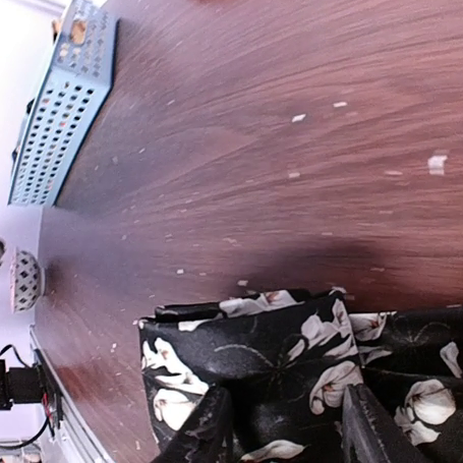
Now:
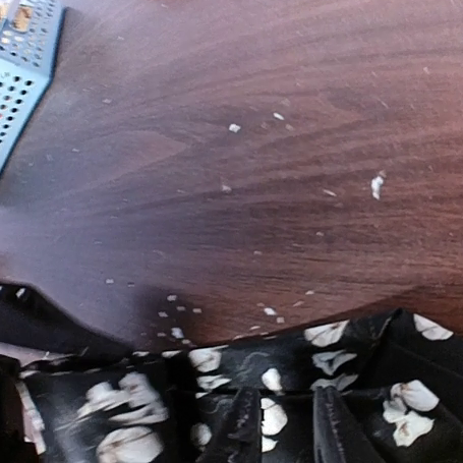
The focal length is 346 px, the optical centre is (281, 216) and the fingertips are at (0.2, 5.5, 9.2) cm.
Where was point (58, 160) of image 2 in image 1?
[124, 161]
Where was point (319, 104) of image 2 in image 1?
[378, 91]
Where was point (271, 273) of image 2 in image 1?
[341, 252]
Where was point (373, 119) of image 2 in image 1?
[431, 101]
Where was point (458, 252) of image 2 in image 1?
out of view
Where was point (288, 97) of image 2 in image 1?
[349, 86]
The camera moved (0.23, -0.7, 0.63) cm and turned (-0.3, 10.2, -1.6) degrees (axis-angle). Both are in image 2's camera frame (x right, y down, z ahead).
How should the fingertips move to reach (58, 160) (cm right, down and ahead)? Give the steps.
Match in image 1: (124, 161)
Lens distortion: too large to triangulate
Estimated depth: about 24.3 cm
Right of the camera: about -18.5 cm
Down from the camera: about -4.7 cm
Offset = (right, down, depth) - fingertips = (-18.5, -4.7, 24.3) - (0.2, 5.5, 9.2) = (-18.7, -10.2, 15.1) cm
Between the fingers? no
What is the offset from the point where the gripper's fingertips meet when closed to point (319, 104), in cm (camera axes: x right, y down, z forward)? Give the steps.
Match in image 1: (378, 91)
Lens distortion: too large to triangulate
Estimated depth: about 12.0 cm
Right of the camera = (x - centre x) * depth / focal length = (319 - 281) * 12.0 / 346 = 1.3 cm
Down from the camera = (y - centre y) * depth / focal length = (104 - 216) * 12.0 / 346 = -3.9 cm
Offset = (right, down, depth) - fingertips = (1.3, -3.9, 12.0) - (0.2, 5.5, 9.2) = (1.1, -9.4, 2.8) cm
Between the fingers? no
